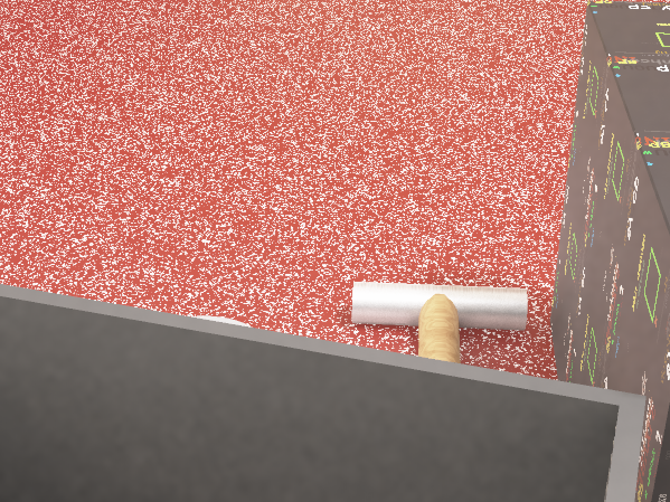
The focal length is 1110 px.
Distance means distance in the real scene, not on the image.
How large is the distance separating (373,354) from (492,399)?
0.145ft

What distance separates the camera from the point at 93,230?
2.724 ft

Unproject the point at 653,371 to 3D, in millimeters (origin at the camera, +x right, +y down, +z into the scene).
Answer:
(113, 43, 394)

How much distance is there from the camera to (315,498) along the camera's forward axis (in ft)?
1.391

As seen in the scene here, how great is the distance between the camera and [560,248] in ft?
2.238

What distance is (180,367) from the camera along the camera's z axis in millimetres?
413

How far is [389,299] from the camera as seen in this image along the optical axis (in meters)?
0.703

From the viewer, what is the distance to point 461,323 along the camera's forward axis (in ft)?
2.312

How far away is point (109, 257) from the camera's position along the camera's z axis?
795 mm

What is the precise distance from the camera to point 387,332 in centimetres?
71.1

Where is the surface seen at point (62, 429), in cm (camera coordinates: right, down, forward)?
(-11.0, 7.2, 44.8)

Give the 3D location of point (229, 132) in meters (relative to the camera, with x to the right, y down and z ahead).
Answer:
(-0.094, -0.106, 0.993)

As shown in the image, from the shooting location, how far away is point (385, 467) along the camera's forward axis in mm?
407

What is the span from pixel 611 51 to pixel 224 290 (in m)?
0.324

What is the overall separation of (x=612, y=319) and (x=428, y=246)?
331 millimetres

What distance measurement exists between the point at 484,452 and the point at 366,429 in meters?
0.043
